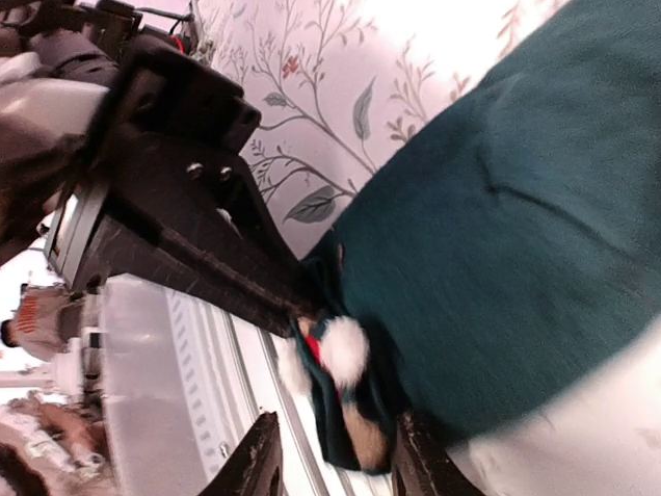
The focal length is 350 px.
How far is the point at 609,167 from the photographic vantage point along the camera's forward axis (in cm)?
6.2

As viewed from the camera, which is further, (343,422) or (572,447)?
(343,422)

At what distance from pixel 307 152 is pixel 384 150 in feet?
0.152

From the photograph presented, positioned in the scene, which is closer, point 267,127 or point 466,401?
point 466,401

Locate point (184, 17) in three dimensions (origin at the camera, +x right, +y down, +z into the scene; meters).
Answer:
(-0.210, -0.330, 0.404)

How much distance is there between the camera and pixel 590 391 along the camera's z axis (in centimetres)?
6.6

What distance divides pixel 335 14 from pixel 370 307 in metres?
0.153

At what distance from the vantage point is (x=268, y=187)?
0.178 metres

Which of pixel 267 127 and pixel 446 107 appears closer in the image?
pixel 446 107

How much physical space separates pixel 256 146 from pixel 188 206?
106 millimetres

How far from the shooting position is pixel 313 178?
15.3 cm

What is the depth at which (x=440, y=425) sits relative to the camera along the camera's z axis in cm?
8.9

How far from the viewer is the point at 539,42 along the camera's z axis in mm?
79

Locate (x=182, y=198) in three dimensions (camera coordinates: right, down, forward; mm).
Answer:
(-44, -15, 99)

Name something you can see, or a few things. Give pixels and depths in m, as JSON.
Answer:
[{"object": "teal fabric", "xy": [518, 206], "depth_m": 0.079}]

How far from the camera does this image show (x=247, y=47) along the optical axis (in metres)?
0.234

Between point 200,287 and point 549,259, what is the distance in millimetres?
101

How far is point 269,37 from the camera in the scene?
0.211m
